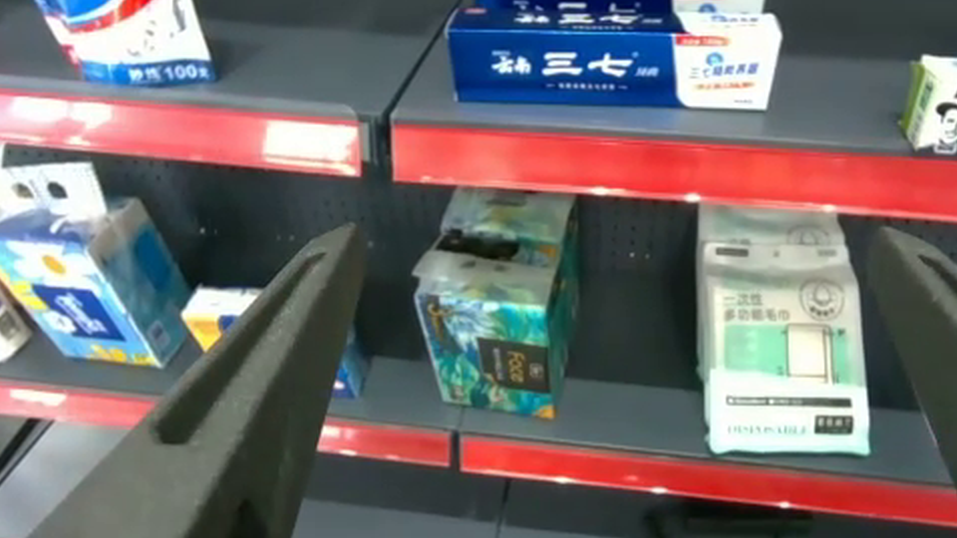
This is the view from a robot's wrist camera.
lens-to-blue box near (87, 272) distance: 27.1 in
the blue box near (87, 272) real width: 8.2 in
